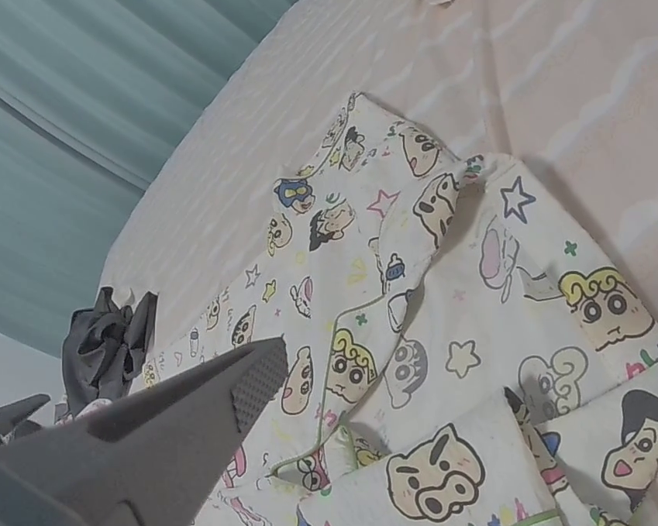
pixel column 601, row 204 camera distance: 180 millimeters
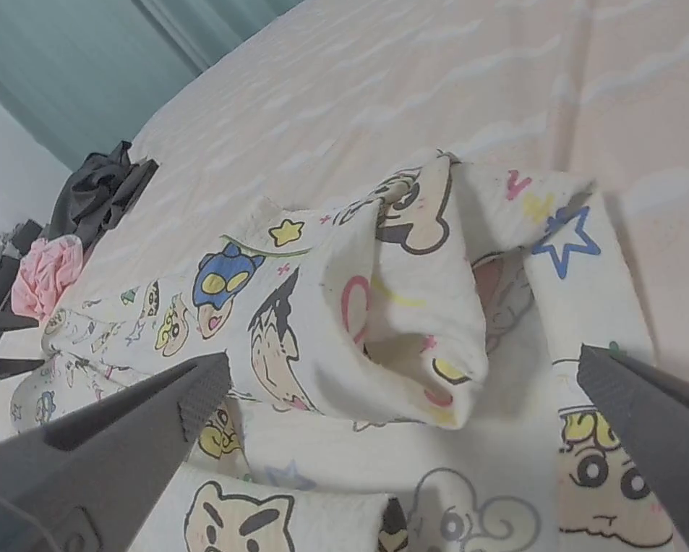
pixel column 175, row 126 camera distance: 892 millimeters
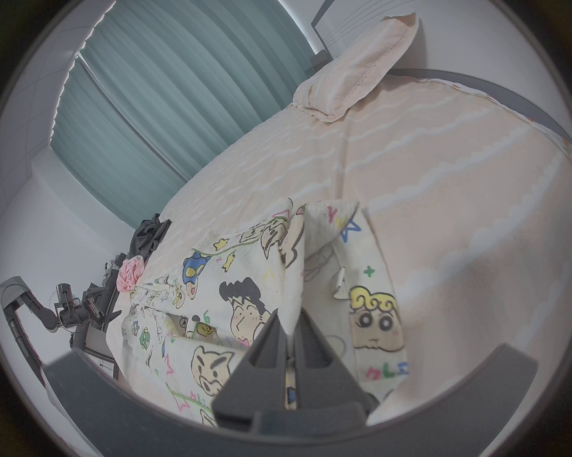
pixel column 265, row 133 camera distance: 602 millimeters
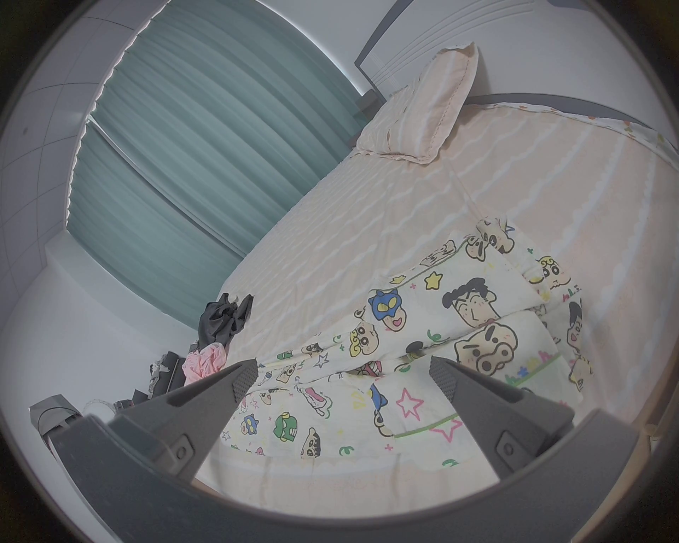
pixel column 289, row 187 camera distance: 1429 millimeters
